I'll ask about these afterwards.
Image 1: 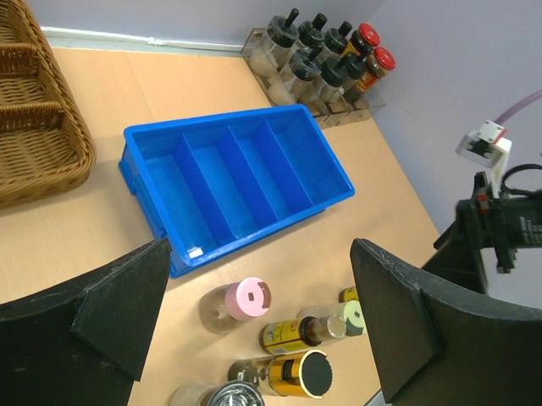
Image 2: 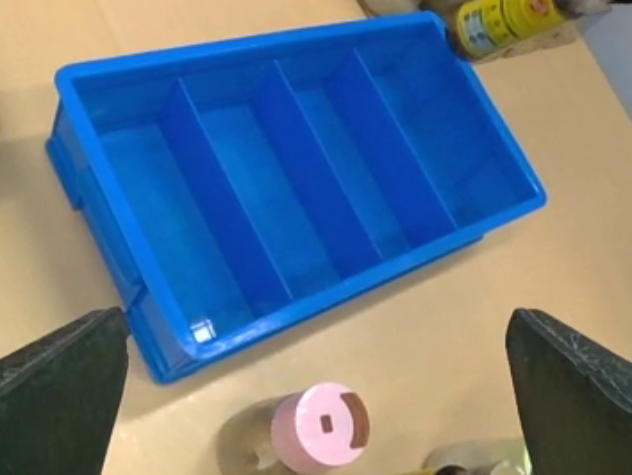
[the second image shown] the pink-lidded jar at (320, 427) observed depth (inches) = 15
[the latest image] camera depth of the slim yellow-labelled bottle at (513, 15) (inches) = 19
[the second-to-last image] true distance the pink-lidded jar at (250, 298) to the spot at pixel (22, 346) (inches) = 13
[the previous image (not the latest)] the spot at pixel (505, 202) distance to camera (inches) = 14
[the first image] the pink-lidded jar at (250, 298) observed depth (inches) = 15
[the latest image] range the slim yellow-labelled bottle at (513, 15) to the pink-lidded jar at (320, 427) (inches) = 12
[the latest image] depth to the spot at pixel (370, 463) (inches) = 20
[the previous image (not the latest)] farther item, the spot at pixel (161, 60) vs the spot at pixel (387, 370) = spot at pixel (161, 60)
